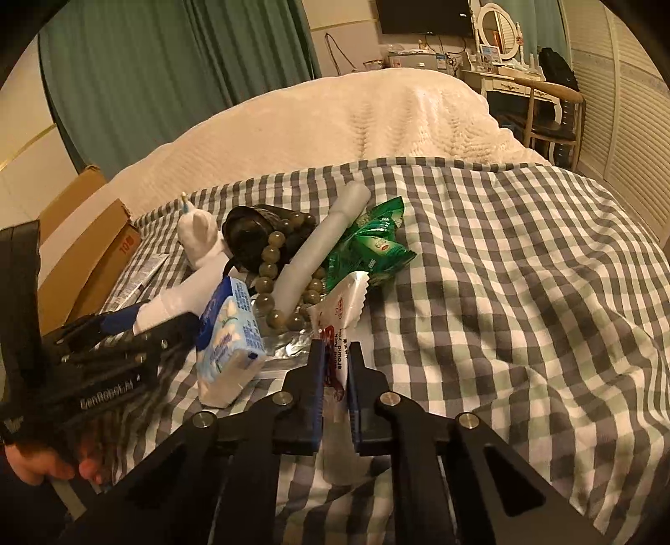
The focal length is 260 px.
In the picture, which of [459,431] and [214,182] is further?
[214,182]

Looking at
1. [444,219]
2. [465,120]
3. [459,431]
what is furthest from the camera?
[465,120]

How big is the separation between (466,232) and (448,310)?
72mm

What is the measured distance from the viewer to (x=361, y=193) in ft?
0.644

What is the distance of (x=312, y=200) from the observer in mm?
235

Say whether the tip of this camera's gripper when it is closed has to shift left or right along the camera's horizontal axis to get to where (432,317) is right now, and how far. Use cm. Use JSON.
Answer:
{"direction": "right", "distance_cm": 5.5}

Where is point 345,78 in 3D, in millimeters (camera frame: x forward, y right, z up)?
(409, 23, 414)

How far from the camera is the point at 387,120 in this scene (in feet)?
0.953

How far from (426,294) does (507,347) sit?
0.057 meters

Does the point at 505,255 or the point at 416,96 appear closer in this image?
the point at 505,255

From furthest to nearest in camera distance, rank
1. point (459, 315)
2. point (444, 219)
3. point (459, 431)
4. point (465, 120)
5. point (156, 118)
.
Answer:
point (156, 118) > point (465, 120) > point (444, 219) > point (459, 315) > point (459, 431)

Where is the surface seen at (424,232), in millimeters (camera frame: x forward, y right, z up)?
(165, 61, 33)

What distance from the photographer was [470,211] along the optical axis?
0.592 feet

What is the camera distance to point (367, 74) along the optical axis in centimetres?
40.6

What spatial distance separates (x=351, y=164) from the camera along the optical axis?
0.237 metres

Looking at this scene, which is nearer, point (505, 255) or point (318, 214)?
point (505, 255)

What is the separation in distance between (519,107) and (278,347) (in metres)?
2.042

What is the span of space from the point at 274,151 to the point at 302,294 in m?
0.231

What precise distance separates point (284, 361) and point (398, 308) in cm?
7.5

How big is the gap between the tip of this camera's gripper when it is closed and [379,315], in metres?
0.037

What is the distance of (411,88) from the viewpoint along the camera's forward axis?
1.077ft

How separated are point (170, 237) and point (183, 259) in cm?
6.1

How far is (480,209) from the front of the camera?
180 millimetres

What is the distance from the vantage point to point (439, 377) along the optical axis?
0.392ft

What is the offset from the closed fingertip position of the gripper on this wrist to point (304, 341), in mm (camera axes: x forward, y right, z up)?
(23, -19, 0)

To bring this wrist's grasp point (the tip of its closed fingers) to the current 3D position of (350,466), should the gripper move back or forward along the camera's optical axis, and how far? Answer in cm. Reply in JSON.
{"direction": "back", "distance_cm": 3.0}

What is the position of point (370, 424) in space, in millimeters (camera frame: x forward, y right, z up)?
(71, 11, -44)
